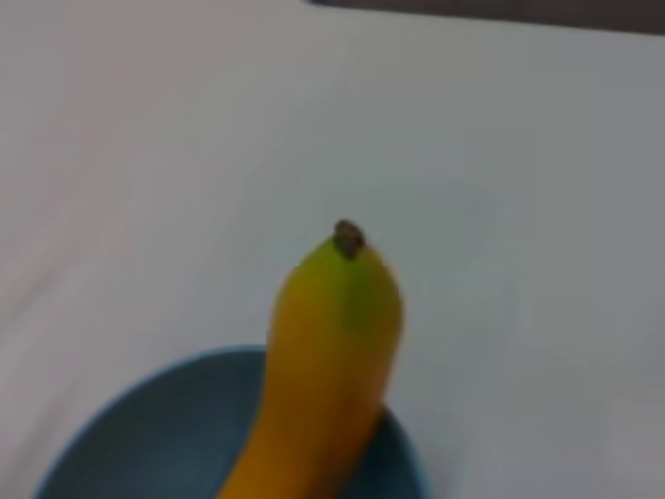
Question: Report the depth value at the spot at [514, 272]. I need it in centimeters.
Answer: 32.9 centimeters

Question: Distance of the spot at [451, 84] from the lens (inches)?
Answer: 17.0 inches

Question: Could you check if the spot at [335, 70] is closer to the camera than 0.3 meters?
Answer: no

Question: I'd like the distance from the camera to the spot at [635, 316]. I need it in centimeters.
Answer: 30.0 centimeters

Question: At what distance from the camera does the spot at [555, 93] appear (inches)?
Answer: 15.9 inches

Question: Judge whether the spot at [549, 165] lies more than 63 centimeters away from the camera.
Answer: no

